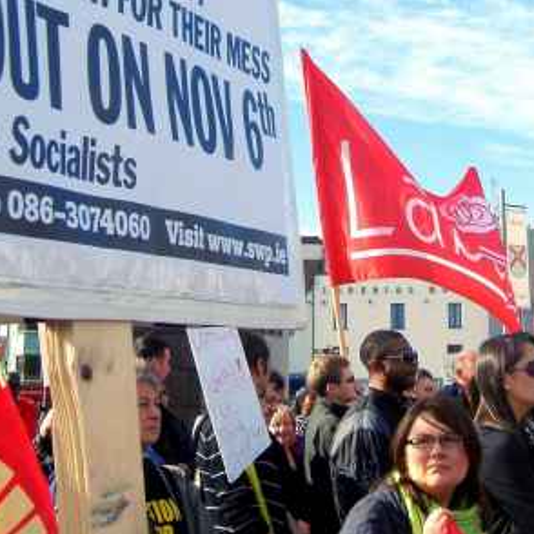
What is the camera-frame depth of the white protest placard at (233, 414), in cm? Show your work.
Edge pixels: (189, 327), (233, 482)
Physical size across the line of sight ≈ 38.6 cm
Size in pixels = √((233 - 189)² + (482 - 327)²) = 161 px
Focal length ≈ 1070 px
Distance = focal length · physical size / size in pixels = 1070 · 38.6 / 161 = 256.5 cm
